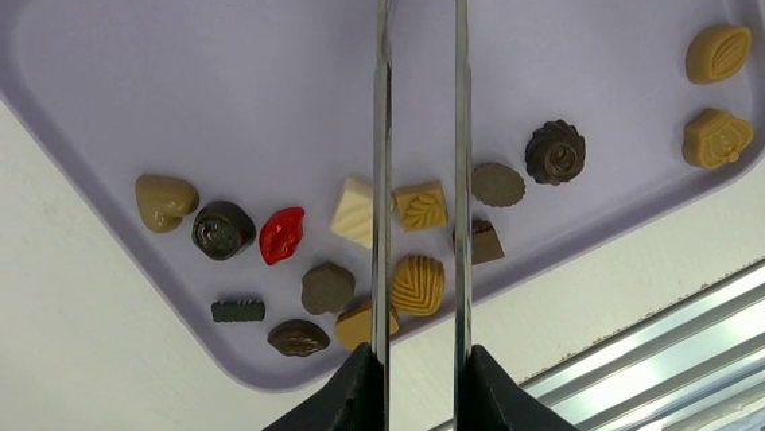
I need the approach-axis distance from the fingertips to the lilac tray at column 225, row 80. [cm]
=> 14.6 centimetres more.
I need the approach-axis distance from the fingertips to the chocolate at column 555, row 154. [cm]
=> 11.8 centimetres more.
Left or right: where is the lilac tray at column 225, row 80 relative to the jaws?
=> Left, I think.
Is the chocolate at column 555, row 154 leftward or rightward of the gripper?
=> That's right.
